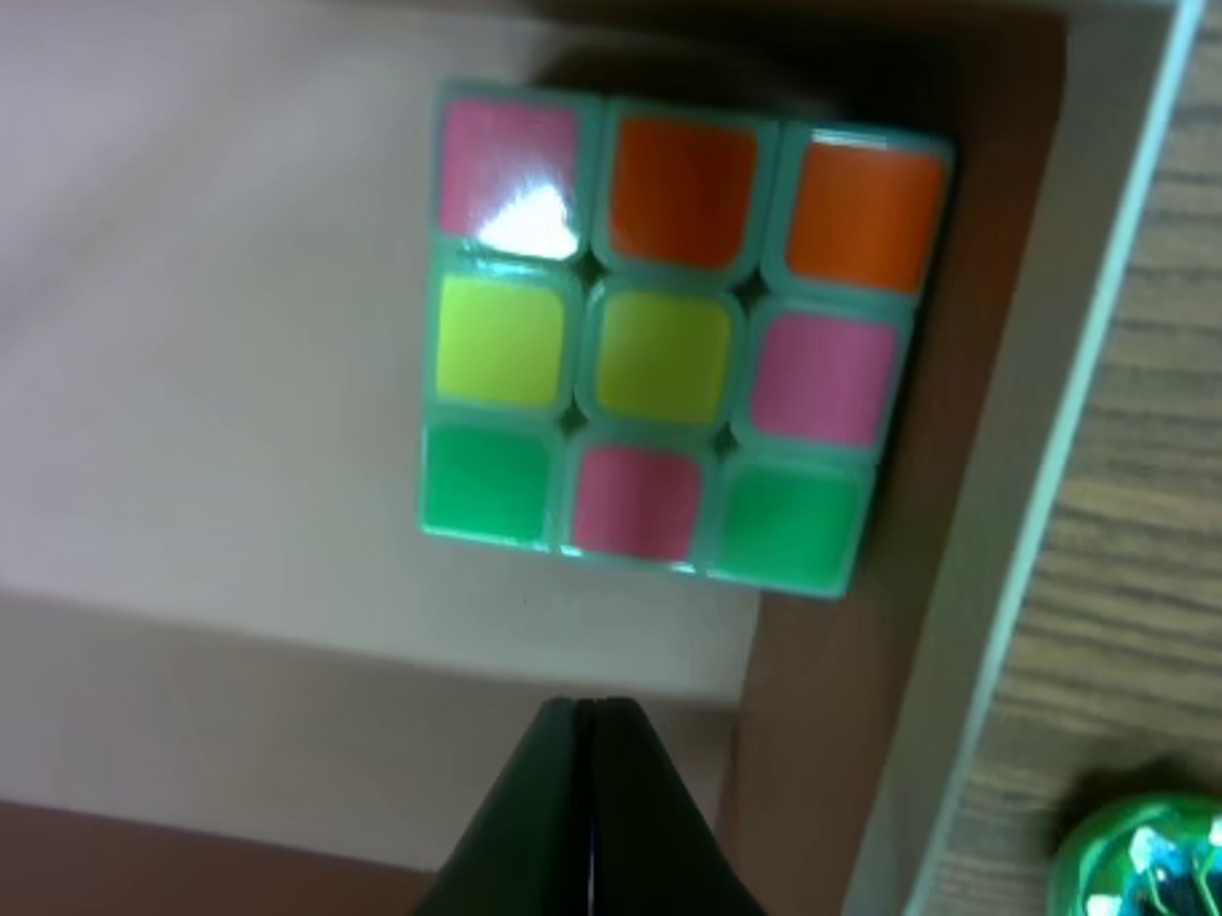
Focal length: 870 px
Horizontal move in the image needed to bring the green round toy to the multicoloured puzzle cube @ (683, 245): left.
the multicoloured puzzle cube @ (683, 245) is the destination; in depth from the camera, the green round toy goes closer
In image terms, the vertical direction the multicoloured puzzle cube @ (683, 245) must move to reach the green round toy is down.
